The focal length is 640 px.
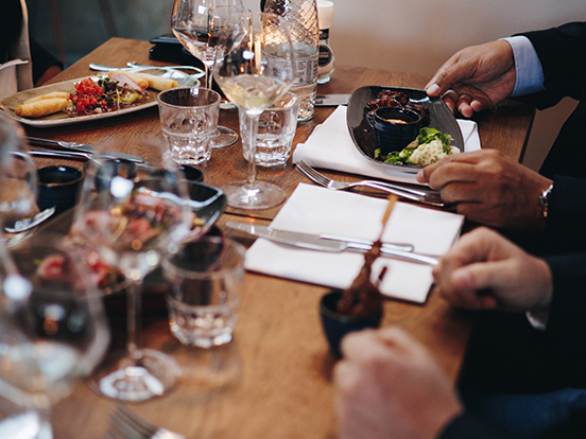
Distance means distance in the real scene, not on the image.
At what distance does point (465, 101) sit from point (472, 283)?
852mm

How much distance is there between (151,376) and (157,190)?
0.70 ft

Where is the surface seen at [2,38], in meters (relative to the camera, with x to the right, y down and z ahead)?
(-0.88, -0.55, 1.89)

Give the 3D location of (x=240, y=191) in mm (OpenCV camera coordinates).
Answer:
(-95, -51, 1149)

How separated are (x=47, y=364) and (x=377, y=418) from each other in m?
0.31

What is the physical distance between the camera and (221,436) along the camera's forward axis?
2.12 feet

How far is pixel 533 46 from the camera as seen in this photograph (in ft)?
5.52

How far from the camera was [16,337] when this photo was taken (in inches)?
21.4

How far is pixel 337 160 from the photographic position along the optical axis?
1.26m

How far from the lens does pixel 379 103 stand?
150 centimetres

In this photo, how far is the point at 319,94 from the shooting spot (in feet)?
5.45

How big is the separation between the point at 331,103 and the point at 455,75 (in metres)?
0.31

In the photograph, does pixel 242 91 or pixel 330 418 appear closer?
pixel 330 418

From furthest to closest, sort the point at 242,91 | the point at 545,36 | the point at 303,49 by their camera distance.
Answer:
the point at 545,36, the point at 303,49, the point at 242,91

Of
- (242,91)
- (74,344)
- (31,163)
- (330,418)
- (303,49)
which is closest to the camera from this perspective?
(74,344)

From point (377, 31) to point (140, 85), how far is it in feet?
4.71

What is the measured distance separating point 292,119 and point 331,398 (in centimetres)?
67

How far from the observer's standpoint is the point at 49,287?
59 cm

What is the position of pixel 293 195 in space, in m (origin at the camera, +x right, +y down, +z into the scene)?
(0.00, -0.04, 1.13)

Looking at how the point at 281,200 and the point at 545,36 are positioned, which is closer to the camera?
the point at 281,200

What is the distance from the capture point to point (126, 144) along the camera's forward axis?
128cm

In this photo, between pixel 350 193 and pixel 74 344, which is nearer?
pixel 74 344

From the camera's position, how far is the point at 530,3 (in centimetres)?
247
